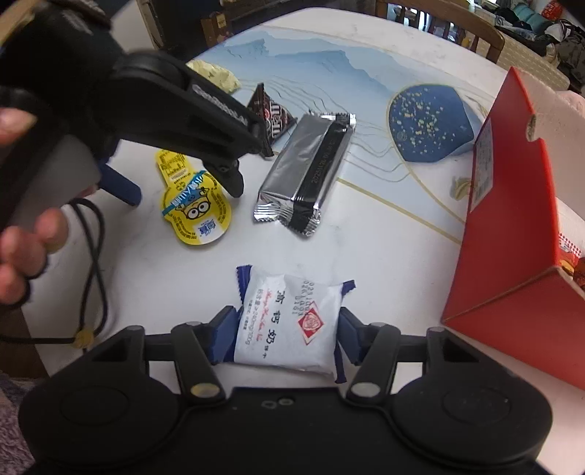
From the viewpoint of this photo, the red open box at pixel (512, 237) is one hundred seven millimetres away.
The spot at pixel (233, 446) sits forty-one millimetres from the camera.
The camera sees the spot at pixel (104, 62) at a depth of seventy-two millimetres.
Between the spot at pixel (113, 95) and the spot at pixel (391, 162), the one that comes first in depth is the spot at pixel (113, 95).
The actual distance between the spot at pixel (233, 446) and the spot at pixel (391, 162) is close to two hundred thirty-seven millimetres.
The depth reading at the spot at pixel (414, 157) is two hundred twenty-three millimetres.
